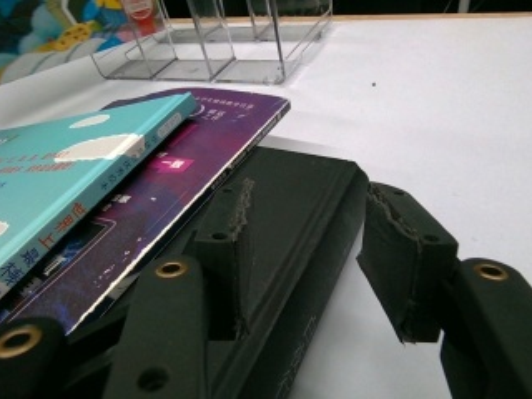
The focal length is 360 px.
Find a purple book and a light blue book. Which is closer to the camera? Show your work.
Purple book: pixel (118, 238), depth ≈ 15.5 cm
Light blue book: pixel (20, 187), depth ≈ 18.9 cm
Depths: 15.5 < 18.9
Closer: purple book
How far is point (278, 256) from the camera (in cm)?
14.3
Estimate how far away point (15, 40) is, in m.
0.327
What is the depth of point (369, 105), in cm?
28.4
